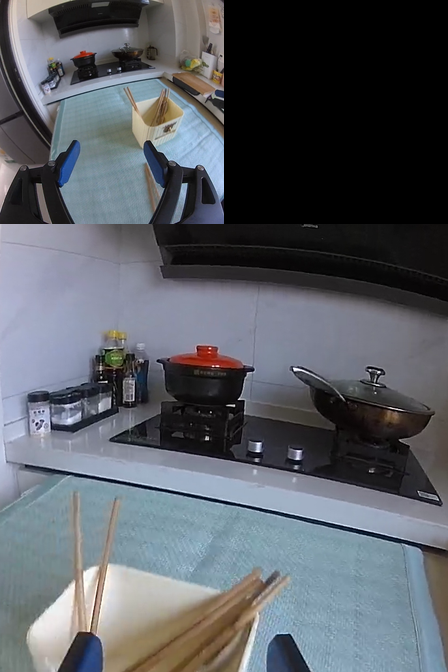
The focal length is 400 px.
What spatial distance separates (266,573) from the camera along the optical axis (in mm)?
576

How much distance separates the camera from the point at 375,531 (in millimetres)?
701

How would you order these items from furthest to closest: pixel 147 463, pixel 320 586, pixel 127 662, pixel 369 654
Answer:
pixel 147 463 → pixel 320 586 → pixel 369 654 → pixel 127 662

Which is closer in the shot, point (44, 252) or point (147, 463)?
point (147, 463)

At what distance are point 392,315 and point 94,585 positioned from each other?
114.8 centimetres

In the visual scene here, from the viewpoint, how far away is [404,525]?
685 mm

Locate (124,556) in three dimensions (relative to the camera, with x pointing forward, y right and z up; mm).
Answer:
(576, -150, -163)

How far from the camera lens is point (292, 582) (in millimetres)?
555

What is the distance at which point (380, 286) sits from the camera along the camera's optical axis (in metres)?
1.025

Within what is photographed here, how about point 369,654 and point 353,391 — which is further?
point 353,391

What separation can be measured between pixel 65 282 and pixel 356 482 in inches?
36.41

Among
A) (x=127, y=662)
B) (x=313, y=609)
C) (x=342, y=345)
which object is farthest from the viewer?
(x=342, y=345)

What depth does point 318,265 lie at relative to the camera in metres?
1.044

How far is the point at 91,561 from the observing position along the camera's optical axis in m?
0.555

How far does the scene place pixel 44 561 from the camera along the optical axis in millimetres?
541

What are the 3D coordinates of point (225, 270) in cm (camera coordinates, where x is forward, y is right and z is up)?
(113.0, 1.5, 54.3)

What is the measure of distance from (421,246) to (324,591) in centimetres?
92.2

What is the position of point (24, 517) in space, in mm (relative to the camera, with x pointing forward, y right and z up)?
(659, -363, -116)

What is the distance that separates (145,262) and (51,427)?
0.686 metres

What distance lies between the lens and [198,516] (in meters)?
0.715

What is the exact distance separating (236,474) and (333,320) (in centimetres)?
68.1

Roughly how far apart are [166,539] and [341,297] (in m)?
0.926

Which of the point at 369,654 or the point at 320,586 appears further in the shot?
the point at 320,586
